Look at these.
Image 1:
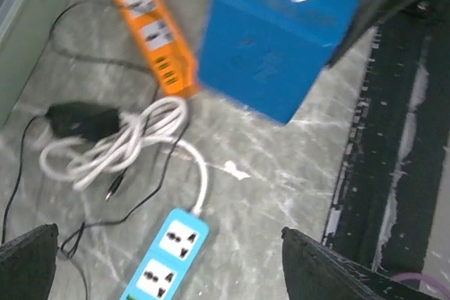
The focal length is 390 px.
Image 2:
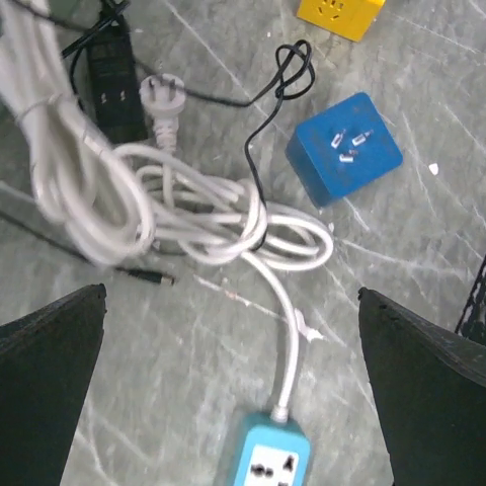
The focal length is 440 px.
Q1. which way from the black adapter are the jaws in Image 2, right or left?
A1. right

